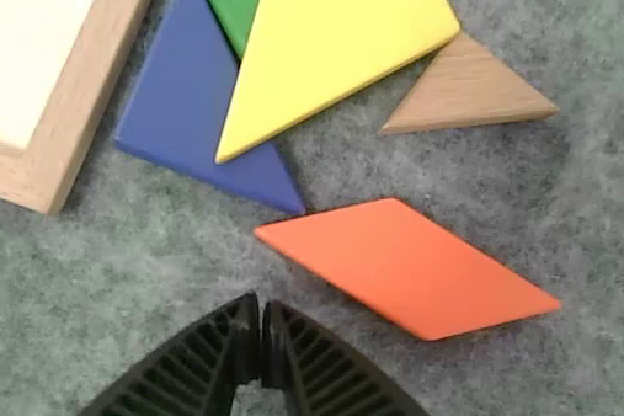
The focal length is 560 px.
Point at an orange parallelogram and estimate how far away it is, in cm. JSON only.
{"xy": [410, 267], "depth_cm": 13.0}
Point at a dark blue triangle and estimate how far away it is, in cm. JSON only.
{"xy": [188, 113], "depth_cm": 12.7}
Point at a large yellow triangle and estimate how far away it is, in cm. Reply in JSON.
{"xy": [330, 15], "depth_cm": 13.1}
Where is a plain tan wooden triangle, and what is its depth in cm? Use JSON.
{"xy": [464, 89], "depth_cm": 13.9}
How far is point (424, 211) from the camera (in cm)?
14.0
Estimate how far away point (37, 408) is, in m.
0.126
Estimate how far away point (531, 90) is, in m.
0.140
